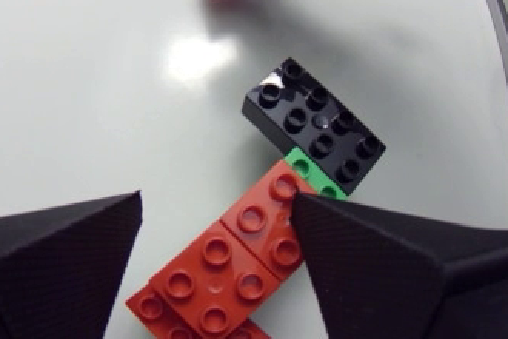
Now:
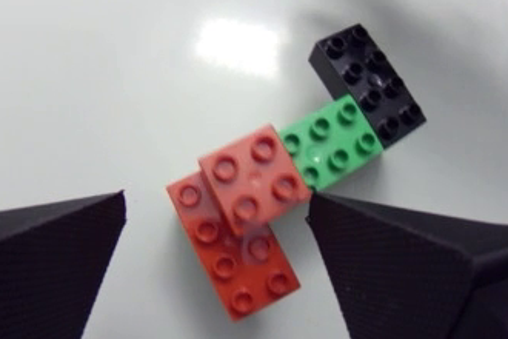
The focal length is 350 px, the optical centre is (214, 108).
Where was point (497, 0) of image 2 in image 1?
[475, 21]
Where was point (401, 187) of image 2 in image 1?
hidden
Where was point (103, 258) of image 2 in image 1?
on the gripper
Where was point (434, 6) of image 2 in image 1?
[406, 34]
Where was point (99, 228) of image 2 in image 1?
on the gripper
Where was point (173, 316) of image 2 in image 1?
out of view
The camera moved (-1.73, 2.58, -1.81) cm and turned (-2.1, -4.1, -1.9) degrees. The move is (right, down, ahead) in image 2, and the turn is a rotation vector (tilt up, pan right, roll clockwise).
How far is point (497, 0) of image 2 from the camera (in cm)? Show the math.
In image 1: (475, 21)
Lens distortion: too large to triangulate
Estimated depth ≈ 26.0 cm
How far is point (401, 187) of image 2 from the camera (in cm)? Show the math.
In image 1: hidden, so can't triangulate
Estimated depth ≈ 19.5 cm
